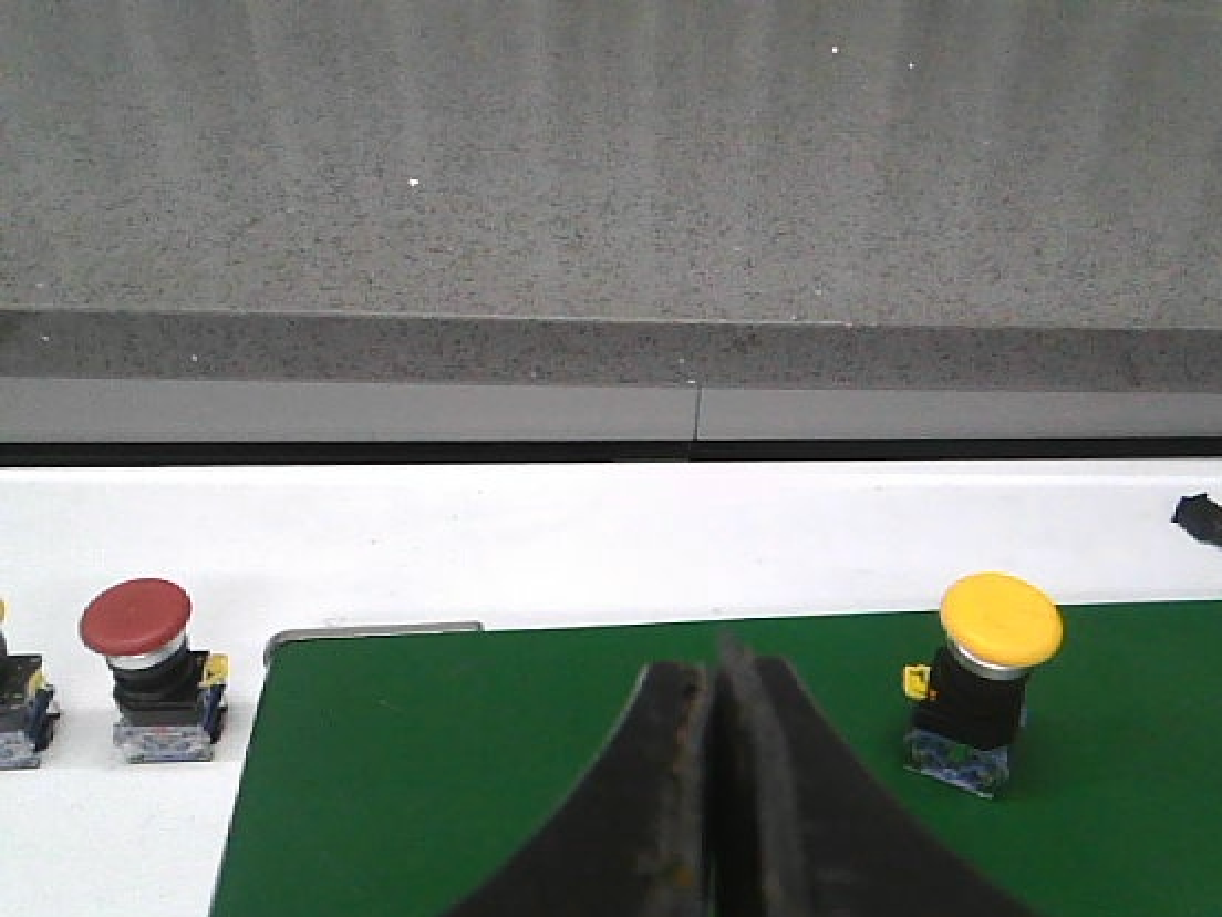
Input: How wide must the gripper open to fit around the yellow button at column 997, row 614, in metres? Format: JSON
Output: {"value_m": 0.038}
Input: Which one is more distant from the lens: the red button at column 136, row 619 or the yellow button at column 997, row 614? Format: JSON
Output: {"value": "red button"}
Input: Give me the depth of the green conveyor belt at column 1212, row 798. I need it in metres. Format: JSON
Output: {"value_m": 0.384}
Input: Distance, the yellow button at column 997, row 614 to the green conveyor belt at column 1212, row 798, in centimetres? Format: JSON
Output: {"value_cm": 11.3}
